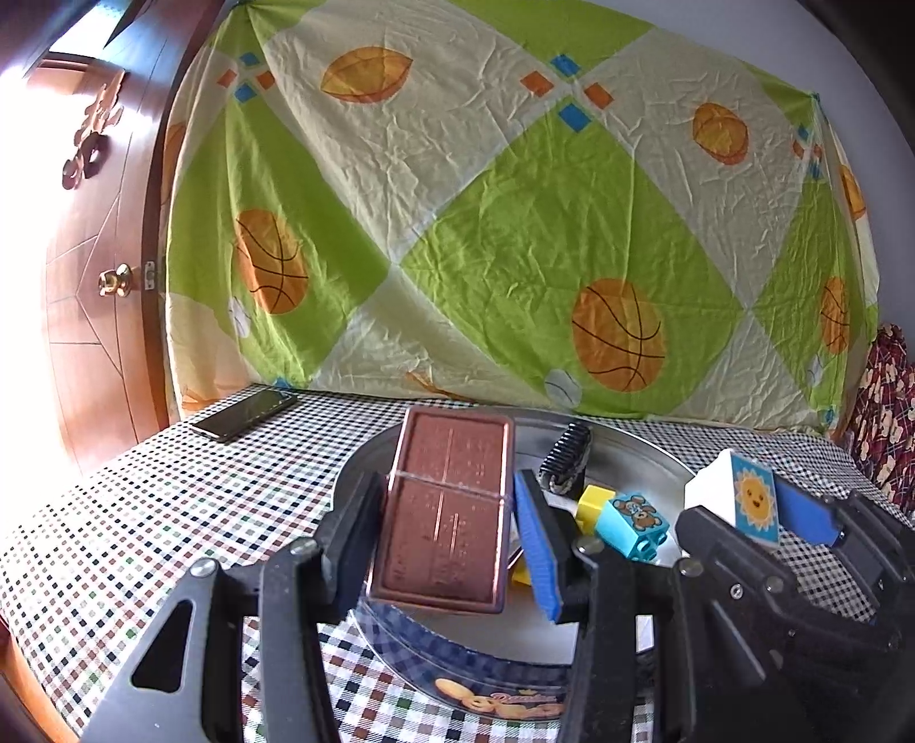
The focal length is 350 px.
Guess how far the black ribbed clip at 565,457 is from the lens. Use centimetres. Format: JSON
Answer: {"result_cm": 28.8}
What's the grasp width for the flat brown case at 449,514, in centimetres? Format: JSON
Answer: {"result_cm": 4.1}
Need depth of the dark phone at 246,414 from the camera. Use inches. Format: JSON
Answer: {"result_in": 16.6}
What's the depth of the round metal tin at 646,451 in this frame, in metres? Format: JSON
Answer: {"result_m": 0.275}
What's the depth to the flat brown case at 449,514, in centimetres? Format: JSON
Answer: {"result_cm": 10.9}
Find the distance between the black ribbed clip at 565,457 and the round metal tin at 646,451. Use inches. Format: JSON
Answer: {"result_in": 3.0}
